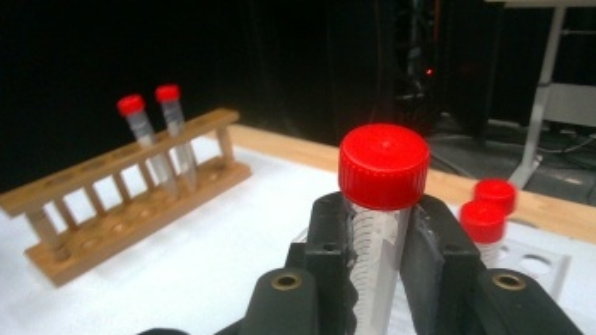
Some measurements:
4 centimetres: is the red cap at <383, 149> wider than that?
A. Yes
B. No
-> B
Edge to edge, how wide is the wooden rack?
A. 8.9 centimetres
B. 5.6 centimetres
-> A
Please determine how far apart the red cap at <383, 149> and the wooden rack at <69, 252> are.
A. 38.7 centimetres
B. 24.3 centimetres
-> A
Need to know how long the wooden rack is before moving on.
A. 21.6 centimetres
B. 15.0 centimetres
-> A
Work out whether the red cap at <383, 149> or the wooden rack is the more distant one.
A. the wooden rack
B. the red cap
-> A
